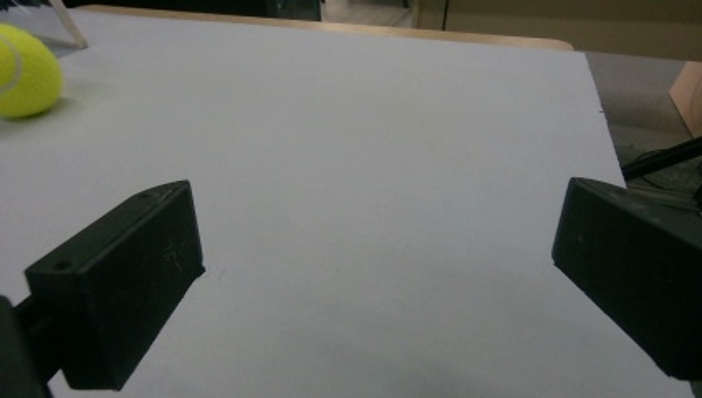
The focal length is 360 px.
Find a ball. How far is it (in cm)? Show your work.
Pixel: (24, 70)
Edge pixels: (31, 33), (31, 115)
Apparent size = 115 − 33 = 82 px
Real size ≈ 6.0 cm
Distance = focal length × real size / apparent size = 360 × 6.0 / 82 = 26.3 cm
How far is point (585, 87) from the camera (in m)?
0.280
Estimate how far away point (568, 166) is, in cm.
20.6
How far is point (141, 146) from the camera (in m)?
0.245
